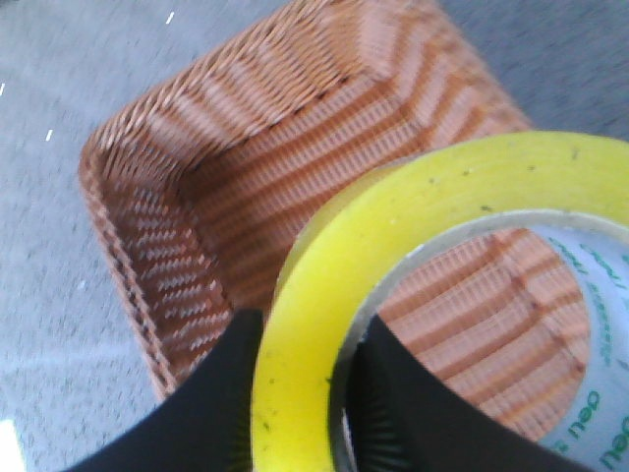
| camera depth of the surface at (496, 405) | 275 millimetres |
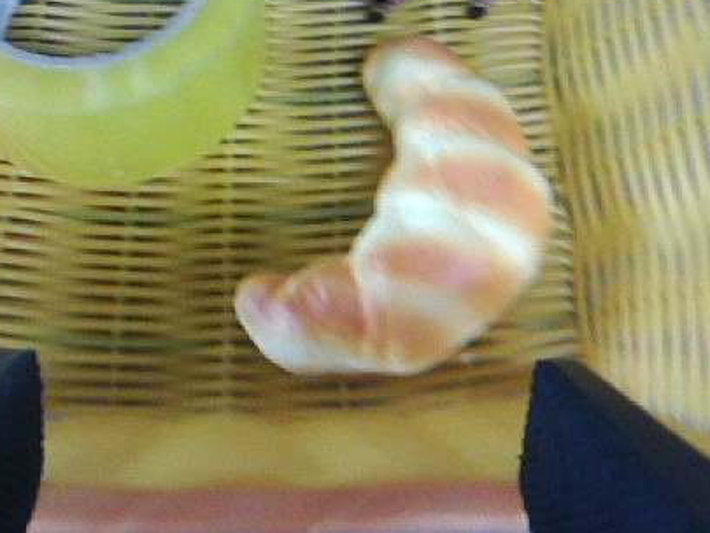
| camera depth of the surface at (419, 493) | 186 millimetres |
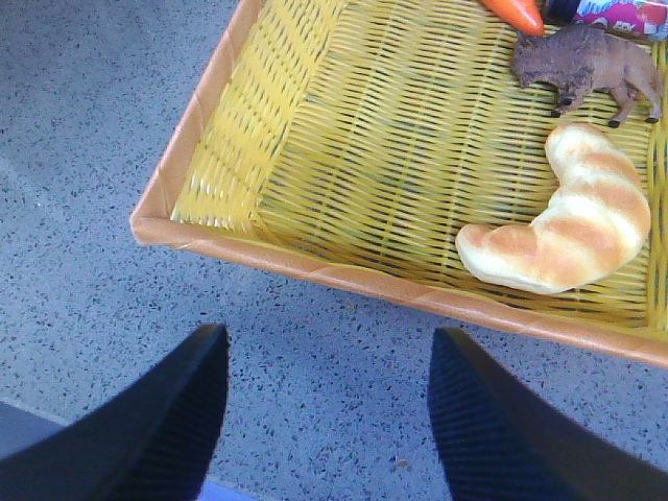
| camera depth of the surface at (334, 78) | 337 millimetres |
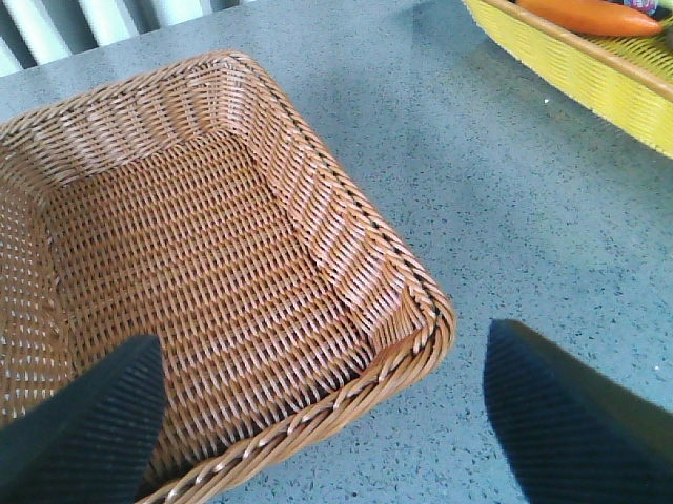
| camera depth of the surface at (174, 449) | 282 millimetres |
